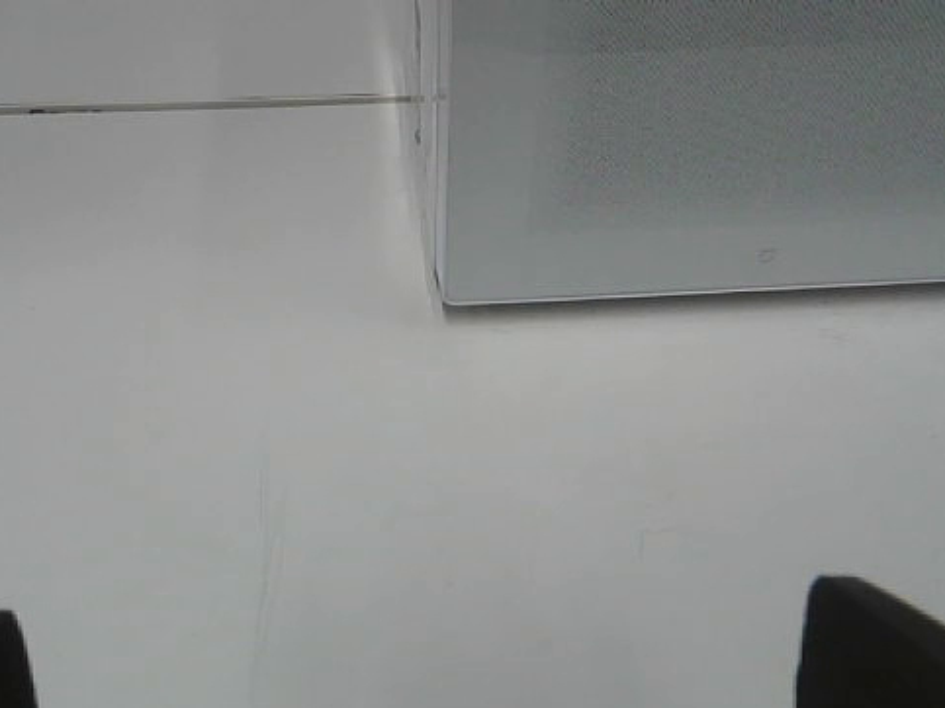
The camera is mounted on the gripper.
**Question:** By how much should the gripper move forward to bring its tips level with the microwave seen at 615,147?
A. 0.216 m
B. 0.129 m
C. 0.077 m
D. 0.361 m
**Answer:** D

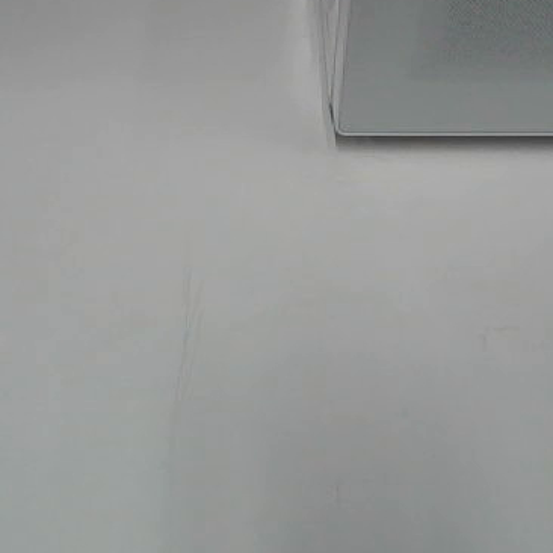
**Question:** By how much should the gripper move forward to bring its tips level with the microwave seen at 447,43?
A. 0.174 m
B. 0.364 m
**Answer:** B

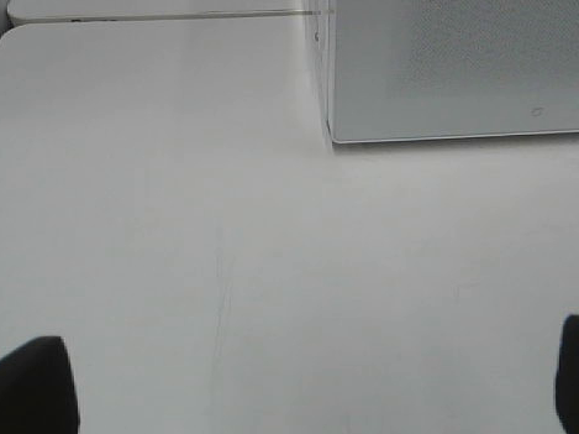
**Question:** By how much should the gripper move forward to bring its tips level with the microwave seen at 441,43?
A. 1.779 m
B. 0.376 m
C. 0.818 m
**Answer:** B

